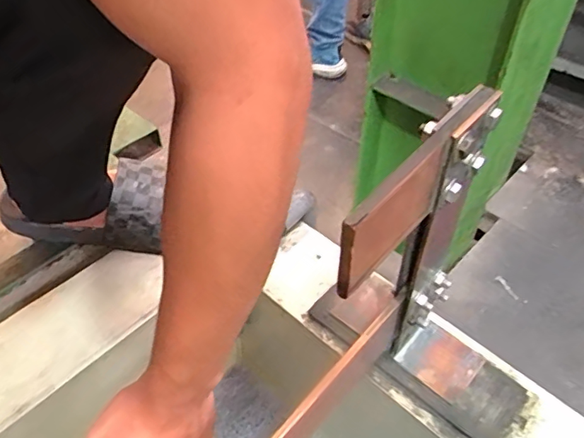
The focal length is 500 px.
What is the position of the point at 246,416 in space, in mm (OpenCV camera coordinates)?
(-61, 265, 675)

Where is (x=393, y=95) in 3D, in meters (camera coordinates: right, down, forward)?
(0.191, -0.232, 0.942)

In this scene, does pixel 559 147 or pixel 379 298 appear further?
pixel 559 147

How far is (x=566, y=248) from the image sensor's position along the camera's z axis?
1.216 m

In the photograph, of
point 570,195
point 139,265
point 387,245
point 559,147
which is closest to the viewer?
point 387,245

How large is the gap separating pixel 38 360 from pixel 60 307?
6.1 cm

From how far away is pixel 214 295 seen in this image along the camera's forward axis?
0.903 ft

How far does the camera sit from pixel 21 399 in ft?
1.490

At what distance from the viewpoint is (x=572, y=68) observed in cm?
180.8

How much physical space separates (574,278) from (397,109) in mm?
590

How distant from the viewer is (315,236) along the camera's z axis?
587 millimetres

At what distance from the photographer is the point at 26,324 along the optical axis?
51.3 centimetres

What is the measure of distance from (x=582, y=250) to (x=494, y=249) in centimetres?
21.5

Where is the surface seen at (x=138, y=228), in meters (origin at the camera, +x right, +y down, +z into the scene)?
(-0.167, 0.011, 0.546)

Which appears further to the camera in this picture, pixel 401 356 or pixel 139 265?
pixel 139 265

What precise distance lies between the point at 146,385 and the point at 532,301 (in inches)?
38.72

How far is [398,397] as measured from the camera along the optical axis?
0.456 meters

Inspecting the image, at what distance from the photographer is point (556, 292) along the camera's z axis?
110.7cm

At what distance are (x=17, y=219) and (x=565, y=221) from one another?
4.044 feet

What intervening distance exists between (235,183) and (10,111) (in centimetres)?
20.5

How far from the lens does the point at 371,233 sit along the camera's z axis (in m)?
0.256

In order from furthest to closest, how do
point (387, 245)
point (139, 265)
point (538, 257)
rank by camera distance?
point (538, 257), point (139, 265), point (387, 245)

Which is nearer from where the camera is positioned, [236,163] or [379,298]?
[236,163]
